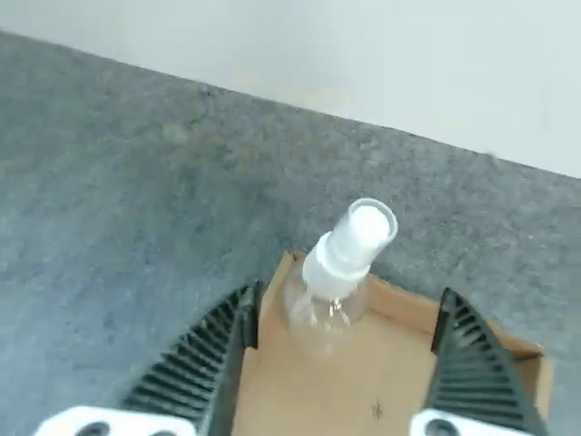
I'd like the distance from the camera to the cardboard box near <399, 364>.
approx. 250 mm

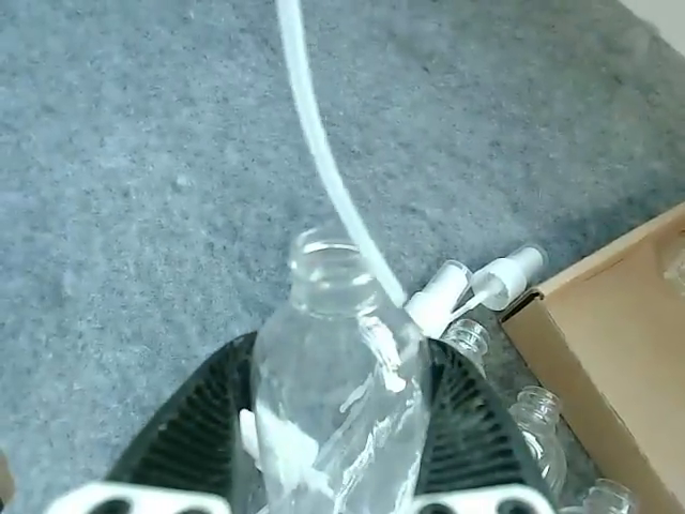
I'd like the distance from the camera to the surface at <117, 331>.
approx. 220 mm

